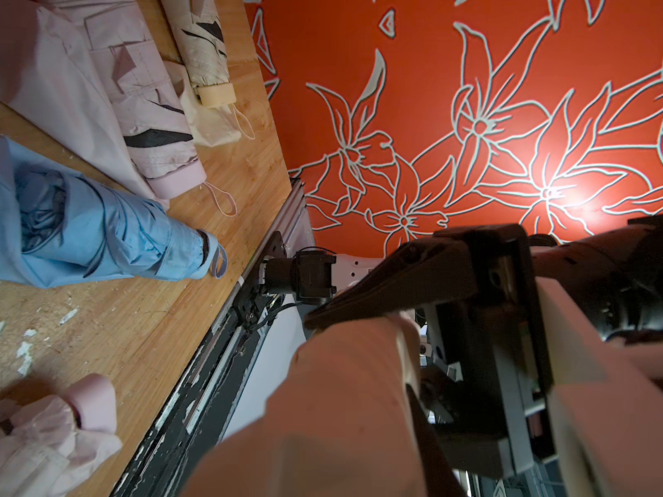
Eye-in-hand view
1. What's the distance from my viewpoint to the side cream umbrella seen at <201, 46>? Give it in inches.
13.0 in.
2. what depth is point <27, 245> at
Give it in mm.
182 mm.
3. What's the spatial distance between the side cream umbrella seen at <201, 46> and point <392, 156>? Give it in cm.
46.9 cm.
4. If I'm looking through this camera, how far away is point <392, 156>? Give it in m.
0.685 m.
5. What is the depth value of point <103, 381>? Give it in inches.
8.5 in.
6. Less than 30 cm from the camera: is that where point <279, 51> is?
No.
